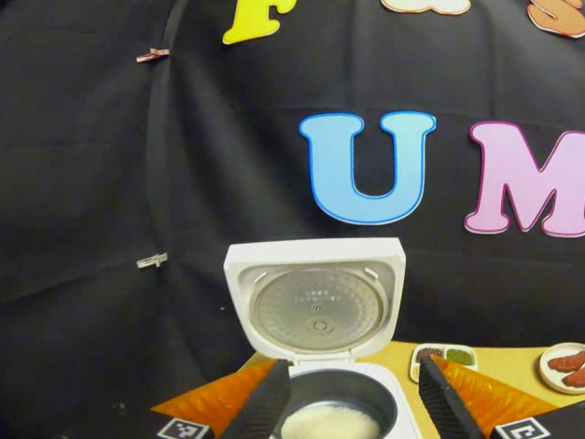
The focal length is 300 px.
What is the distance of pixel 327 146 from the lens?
0.721 m

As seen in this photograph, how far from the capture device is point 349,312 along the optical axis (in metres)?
0.429

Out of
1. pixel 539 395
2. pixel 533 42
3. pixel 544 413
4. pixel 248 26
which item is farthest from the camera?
pixel 248 26

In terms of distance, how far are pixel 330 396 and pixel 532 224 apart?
2.079 ft

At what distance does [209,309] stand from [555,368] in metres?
1.039

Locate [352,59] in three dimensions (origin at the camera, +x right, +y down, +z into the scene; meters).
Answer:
(0.127, -0.453, 0.634)

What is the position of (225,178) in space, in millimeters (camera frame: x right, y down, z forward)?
(-192, -129, 823)

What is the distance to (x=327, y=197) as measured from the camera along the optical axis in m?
0.754

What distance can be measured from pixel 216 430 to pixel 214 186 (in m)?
0.815

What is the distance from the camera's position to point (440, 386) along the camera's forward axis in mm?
97

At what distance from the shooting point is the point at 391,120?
2.111 ft

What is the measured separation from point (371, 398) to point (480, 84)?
784 mm

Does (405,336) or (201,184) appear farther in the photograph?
(201,184)

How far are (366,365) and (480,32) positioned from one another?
86.9 centimetres

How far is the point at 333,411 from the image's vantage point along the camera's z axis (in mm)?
437

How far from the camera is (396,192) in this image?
682mm

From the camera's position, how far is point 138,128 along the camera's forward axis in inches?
31.24

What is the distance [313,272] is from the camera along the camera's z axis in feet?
1.287

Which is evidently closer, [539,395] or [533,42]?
[539,395]

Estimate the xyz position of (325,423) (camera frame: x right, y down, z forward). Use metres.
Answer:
(0.036, 0.404, 0.408)

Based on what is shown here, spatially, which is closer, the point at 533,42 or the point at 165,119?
the point at 533,42

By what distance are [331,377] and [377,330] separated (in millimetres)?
128

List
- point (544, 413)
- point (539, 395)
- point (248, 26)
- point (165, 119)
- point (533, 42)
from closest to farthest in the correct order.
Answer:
1. point (544, 413)
2. point (539, 395)
3. point (533, 42)
4. point (248, 26)
5. point (165, 119)
